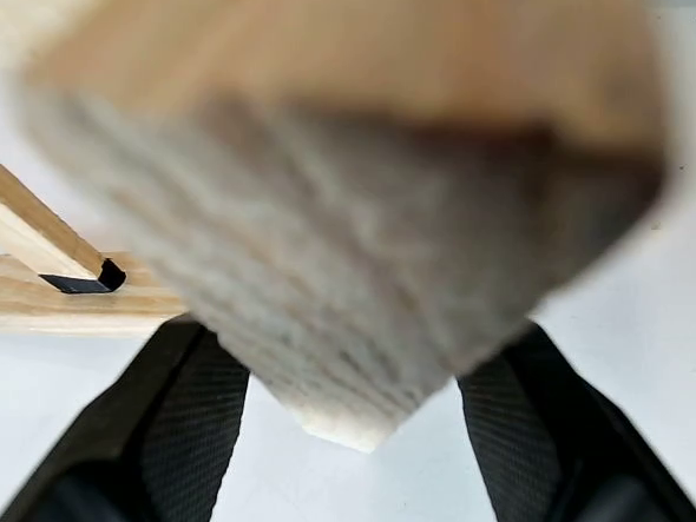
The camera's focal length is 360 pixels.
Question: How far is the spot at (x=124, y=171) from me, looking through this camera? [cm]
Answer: 6.4 centimeters

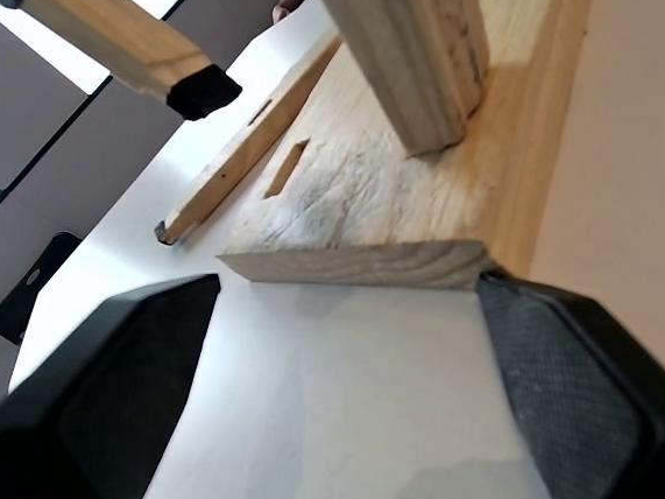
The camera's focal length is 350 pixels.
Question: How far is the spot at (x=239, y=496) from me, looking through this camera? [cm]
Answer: 10.5 centimeters

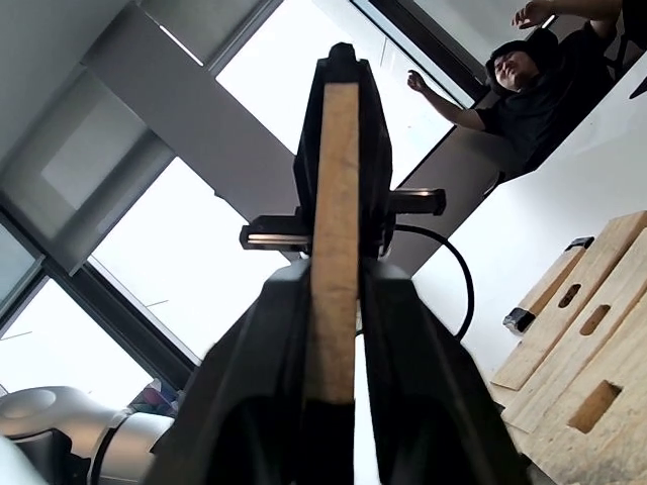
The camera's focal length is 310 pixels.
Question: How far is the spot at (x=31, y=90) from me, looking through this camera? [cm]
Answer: 166.6 centimeters

